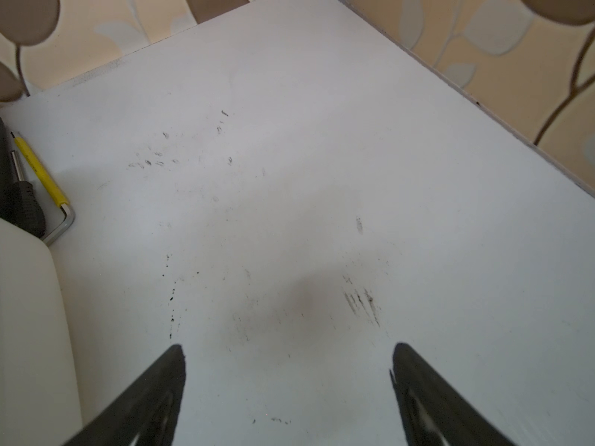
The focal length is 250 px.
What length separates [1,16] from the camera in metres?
0.29

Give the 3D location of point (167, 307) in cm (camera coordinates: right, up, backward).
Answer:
(-10.5, -6.3, -19.6)

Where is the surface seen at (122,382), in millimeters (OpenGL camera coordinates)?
(-126, -106, -175)

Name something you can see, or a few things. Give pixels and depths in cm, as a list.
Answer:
- yellow-sleeved hex key [38, 170]: 26.0 cm

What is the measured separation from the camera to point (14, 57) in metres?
0.32

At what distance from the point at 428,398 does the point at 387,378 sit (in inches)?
4.01

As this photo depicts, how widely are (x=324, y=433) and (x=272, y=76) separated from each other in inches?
13.38

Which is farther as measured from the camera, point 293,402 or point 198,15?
point 198,15

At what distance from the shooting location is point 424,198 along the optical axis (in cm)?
22.4

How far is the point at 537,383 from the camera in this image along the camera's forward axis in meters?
0.16

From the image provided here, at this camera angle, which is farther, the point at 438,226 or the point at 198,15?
the point at 198,15

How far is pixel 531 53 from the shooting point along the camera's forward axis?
0.862ft

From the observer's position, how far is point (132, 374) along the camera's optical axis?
6.96 inches

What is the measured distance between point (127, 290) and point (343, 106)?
27.3 cm

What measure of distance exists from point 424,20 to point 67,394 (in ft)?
1.71

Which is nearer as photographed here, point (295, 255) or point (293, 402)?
point (293, 402)

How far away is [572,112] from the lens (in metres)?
0.26

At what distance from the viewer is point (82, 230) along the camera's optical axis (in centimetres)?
23.3
